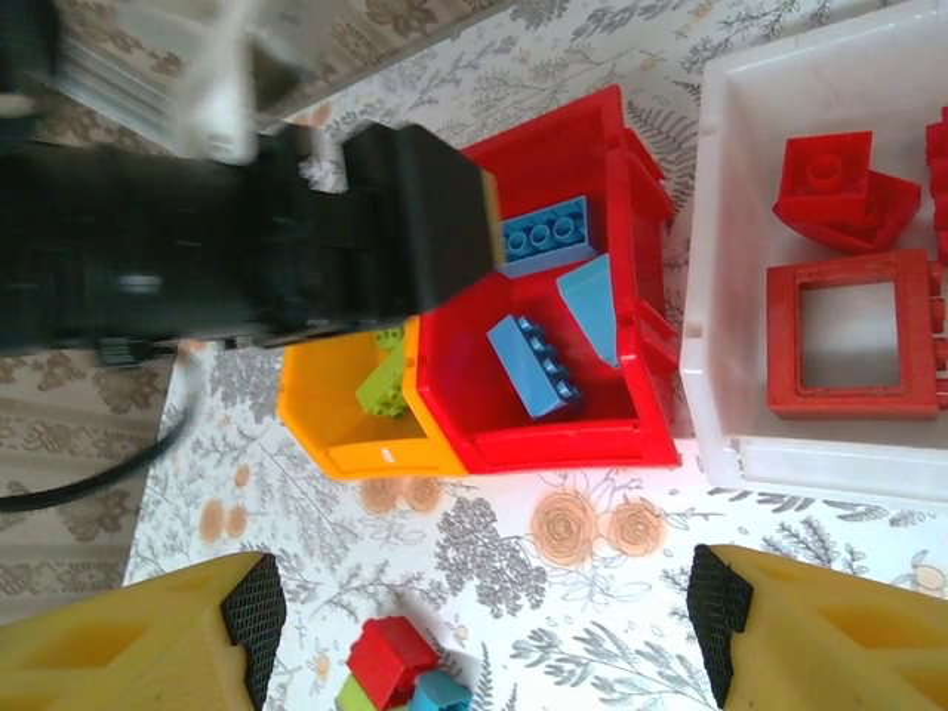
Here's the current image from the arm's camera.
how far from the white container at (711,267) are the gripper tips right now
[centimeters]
It measures 17.8 centimeters.
